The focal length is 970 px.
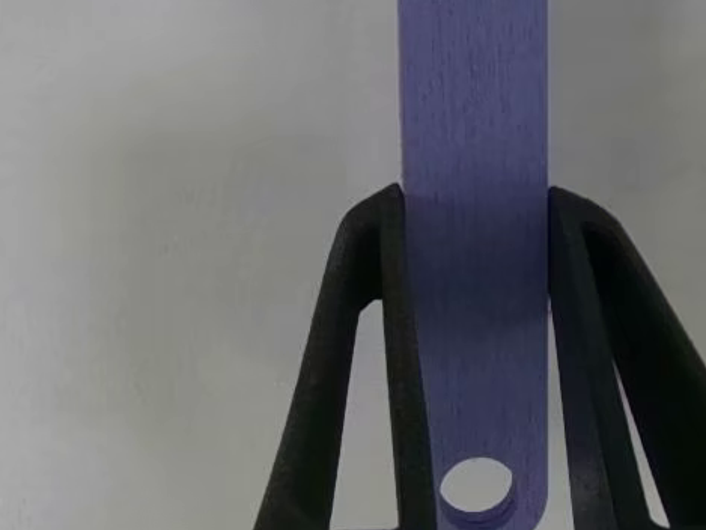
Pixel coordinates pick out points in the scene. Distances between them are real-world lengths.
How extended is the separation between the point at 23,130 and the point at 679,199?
0.342 feet

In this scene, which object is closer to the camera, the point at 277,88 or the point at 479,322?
the point at 479,322

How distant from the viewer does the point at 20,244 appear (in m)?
0.158

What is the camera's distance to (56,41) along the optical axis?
0.505ft

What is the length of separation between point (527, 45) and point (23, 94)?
0.265 feet

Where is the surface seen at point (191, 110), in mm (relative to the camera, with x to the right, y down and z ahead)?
(-25, -24, 154)

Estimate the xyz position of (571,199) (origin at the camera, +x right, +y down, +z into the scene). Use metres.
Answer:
(0.028, -0.008, 0.124)

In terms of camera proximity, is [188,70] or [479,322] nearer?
[479,322]

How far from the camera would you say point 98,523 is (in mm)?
162

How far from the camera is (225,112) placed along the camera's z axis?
0.154 meters

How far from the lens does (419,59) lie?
0.122 metres

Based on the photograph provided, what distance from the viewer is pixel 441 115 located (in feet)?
0.405

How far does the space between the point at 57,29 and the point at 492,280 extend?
3.14 inches

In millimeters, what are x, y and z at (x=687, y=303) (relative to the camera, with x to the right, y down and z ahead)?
(54, 6, 152)

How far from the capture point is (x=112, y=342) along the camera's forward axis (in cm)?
15.9

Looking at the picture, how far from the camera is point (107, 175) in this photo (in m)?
0.156

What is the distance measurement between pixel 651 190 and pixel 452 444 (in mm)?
53

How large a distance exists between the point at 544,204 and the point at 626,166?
0.105 feet

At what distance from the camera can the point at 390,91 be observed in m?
0.152
